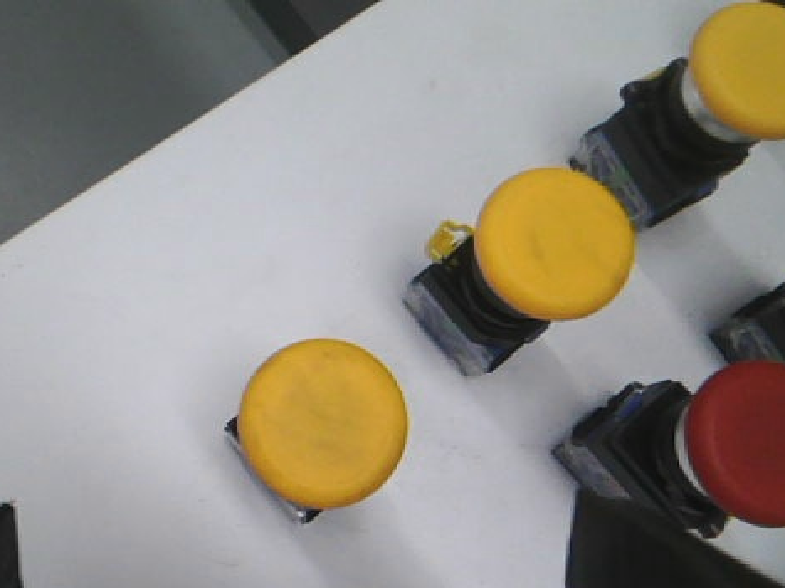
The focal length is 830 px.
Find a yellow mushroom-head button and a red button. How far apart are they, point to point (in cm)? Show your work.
Yellow mushroom-head button: pixel (757, 57), depth ≈ 21.2 cm
Red button: pixel (757, 424), depth ≈ 19.2 cm
Gap across the image ≈ 9.2 cm
Depth gap = 21.2 − 19.2 = 2.0 cm
Distance = √(gap across the image² + depth gap²) = √(9.2² + 2.0²) = 9.4 cm
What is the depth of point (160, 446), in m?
0.252
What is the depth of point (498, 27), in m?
0.291
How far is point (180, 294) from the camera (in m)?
0.262
